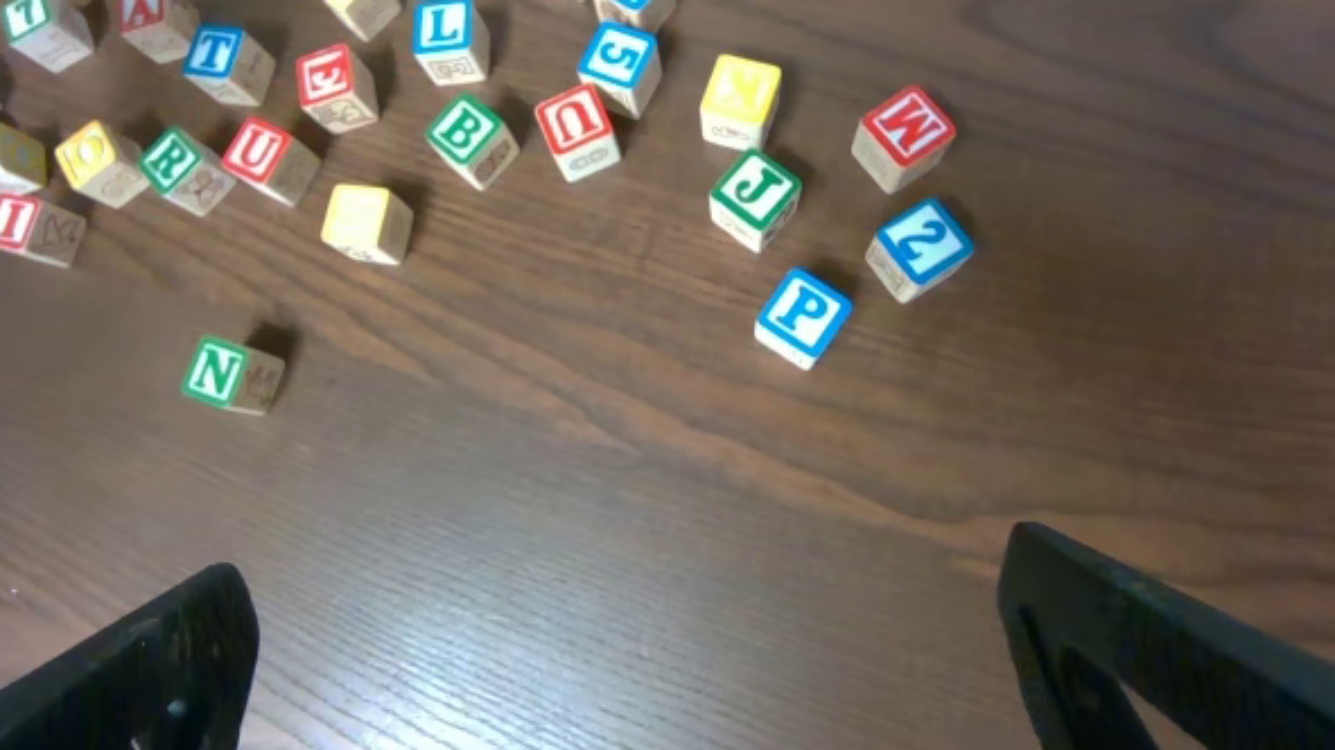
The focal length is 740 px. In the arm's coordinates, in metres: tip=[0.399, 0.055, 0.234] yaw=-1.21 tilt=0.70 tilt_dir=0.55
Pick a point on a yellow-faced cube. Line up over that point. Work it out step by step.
Yellow-faced cube: pixel (369, 217)
Going straight down, the gripper lands at: (691, 557)
Gap right in the image: about -0.149 m
Gap up in the image: about 0.155 m
Image right, in the arm's axes = (cos(yaw), sin(yaw)) = (cos(-1.21), sin(-1.21)) = (0.353, -0.936)
Image up, in the arm's axes = (-sin(yaw), cos(yaw)) = (0.936, 0.353)
Move = gap right * image right + gap up * image up = -0.149 * (0.353, -0.936) + 0.155 * (0.936, 0.353) = (0.092, 0.194) m
New position = tip + move = (0.399, 0.055) + (0.092, 0.194) = (0.491, 0.249) m
Distance to move = sqrt(0.092^2 + 0.194^2) = 0.215 m
Lined up before the move (within 0.02 m)? 0.215 >= 0.02, so no
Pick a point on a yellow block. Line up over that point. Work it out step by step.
Yellow block: pixel (739, 98)
Going straight down, the gripper lands at: (691, 557)
Gap right in the image: about 0.029 m
Gap up in the image: about 0.202 m
Image right, in the arm's axes = (cos(yaw), sin(yaw)) = (cos(-1.21), sin(-1.21)) = (0.353, -0.936)
Image up, in the arm's axes = (-sin(yaw), cos(yaw)) = (0.936, 0.353)
Move = gap right * image right + gap up * image up = 0.029 * (0.353, -0.936) + 0.202 * (0.936, 0.353) = (0.199, 0.044) m
New position = tip + move = (0.399, 0.055) + (0.199, 0.044) = (0.598, 0.099) m
Distance to move = sqrt(0.199^2 + 0.044^2) = 0.204 m
Lined up before the move (within 0.02 m)? 0.204 >= 0.02, so no
